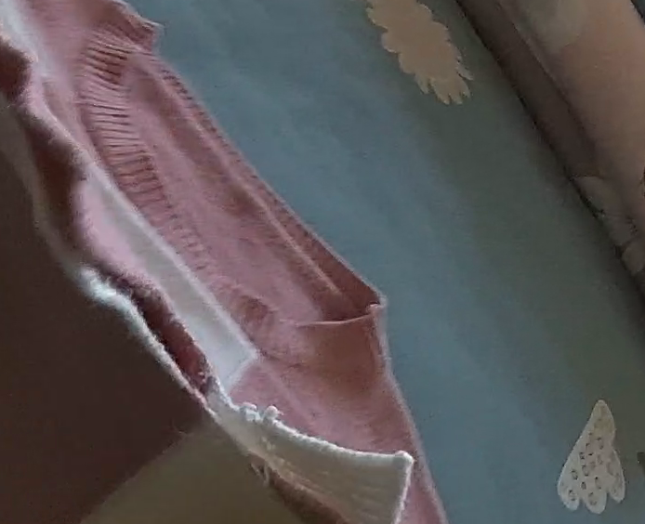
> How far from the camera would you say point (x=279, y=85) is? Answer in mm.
approx. 415 millimetres
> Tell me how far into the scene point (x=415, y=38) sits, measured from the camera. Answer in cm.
approx. 60 centimetres
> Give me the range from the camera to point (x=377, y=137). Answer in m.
approx. 0.47 metres
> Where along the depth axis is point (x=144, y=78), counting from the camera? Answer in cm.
approx. 34 centimetres
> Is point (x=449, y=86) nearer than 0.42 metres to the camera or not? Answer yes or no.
no
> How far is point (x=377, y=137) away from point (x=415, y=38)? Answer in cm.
approx. 18 centimetres
